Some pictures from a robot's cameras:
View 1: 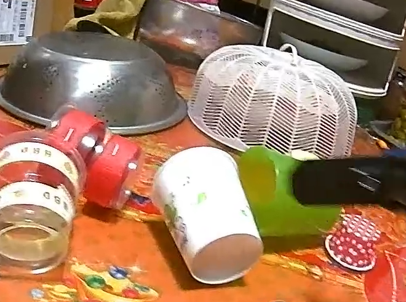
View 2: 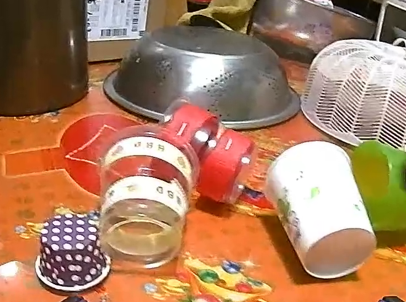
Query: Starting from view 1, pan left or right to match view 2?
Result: Left.
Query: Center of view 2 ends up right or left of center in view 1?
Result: Left.
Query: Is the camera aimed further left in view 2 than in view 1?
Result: Yes.
